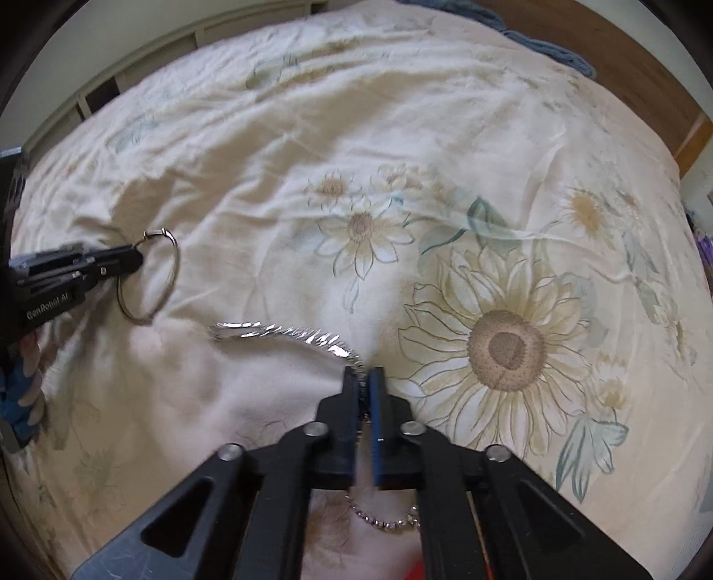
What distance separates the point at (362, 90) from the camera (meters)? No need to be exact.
Roughly 0.22 m from the viewpoint.
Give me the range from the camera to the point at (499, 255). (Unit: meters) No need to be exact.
Its depth is about 0.17 m.
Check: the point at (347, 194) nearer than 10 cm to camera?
No.
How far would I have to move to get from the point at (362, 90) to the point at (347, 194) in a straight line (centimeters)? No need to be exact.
My estimate is 15 cm.
